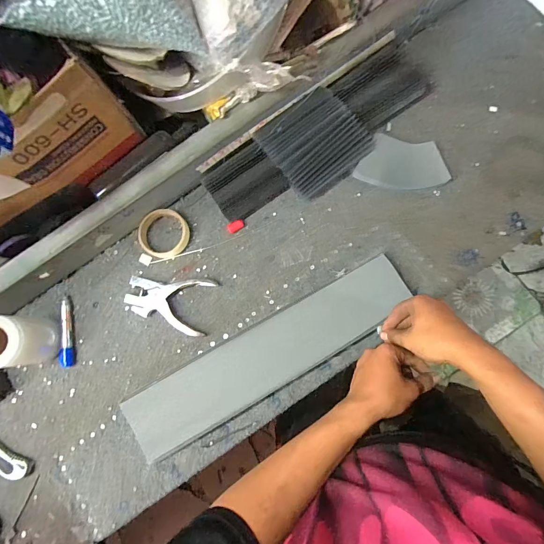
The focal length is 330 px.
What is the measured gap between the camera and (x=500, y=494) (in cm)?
30.8

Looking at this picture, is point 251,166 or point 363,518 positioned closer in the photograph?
point 363,518

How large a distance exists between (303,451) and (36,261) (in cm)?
50.7

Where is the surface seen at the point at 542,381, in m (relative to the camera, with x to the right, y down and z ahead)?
(1.083, 0.438, 1.331)

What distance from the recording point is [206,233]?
23.86 inches

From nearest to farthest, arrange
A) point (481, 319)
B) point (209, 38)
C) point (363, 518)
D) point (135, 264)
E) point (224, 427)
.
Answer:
point (363, 518), point (209, 38), point (224, 427), point (135, 264), point (481, 319)

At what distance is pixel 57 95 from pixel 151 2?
0.163m

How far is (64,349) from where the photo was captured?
0.576 meters

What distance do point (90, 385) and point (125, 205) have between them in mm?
316

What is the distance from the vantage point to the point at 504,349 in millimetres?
1378

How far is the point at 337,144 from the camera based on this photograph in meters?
0.570

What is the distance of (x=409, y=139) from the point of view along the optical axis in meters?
0.604

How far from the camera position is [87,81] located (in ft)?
1.422

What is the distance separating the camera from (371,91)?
0.559m

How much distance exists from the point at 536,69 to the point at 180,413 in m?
0.864

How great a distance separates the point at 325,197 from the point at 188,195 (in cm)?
24.9

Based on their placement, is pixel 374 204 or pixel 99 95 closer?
pixel 99 95

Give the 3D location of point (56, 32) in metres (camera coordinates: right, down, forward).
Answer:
(-0.254, -0.283, 0.392)

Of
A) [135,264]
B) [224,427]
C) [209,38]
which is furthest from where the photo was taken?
[135,264]

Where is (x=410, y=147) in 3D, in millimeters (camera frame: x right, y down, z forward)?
(241, -216, 577)

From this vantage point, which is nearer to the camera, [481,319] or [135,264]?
[135,264]

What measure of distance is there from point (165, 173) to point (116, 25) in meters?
0.195

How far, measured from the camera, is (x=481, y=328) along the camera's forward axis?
138.8 centimetres
